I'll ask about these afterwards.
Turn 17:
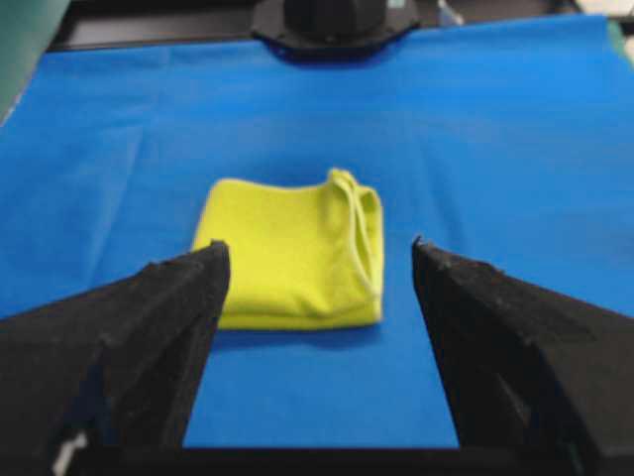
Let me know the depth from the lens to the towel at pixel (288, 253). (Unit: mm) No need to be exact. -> 465
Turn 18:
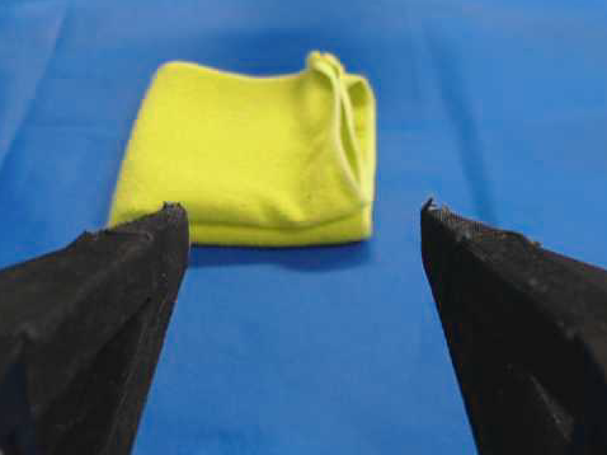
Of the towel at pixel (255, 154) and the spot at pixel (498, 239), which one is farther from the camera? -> towel at pixel (255, 154)
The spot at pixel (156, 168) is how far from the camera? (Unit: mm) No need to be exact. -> 441
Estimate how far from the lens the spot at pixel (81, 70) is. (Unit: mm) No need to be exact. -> 569
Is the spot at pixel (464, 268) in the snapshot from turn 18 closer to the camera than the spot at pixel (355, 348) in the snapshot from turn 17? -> Yes
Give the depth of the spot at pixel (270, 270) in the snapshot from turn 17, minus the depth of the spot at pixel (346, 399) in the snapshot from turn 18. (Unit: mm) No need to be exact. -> 86
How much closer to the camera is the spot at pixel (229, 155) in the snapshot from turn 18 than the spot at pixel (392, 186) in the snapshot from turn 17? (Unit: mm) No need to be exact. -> 102
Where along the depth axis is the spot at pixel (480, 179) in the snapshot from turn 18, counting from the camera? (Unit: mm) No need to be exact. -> 475
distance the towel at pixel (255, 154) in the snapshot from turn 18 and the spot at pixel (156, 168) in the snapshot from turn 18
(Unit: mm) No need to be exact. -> 57
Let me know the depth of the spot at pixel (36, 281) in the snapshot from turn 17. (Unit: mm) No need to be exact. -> 493
